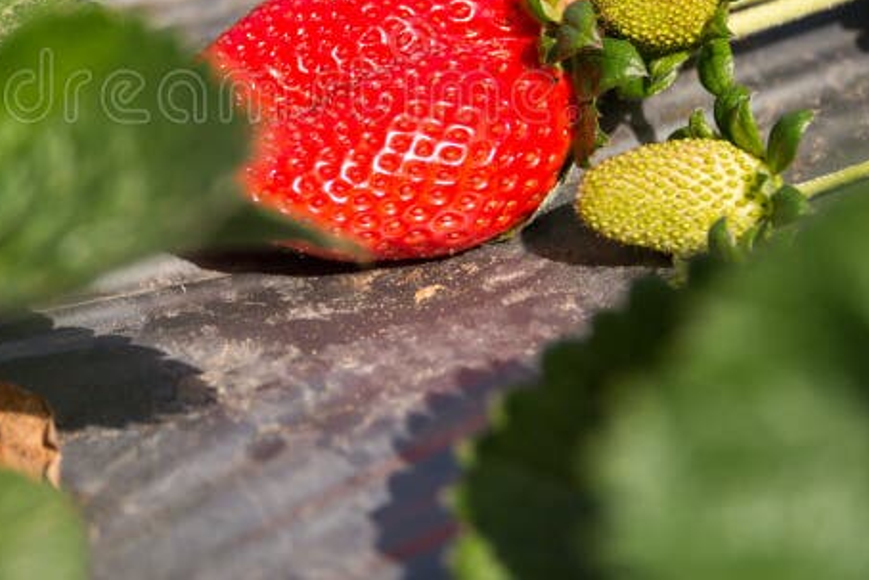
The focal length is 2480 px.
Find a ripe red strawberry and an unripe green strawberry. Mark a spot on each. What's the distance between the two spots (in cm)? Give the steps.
Ripe red strawberry: at (399, 106), depth ≈ 27.8 cm
Unripe green strawberry: at (674, 194), depth ≈ 26.9 cm
Gap across the image ≈ 3.1 cm
Depth gap = 27.8 - 26.9 = 0.9 cm
Distance = sqrt(gap across the image^2 + depth gap^2) = sqrt(3.1^2 + 0.9^2) = 3.2 cm
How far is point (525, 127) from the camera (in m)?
0.279
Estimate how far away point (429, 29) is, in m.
0.288
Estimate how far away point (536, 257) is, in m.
0.285
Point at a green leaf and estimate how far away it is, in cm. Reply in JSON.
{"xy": [50, 167], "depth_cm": 21.1}
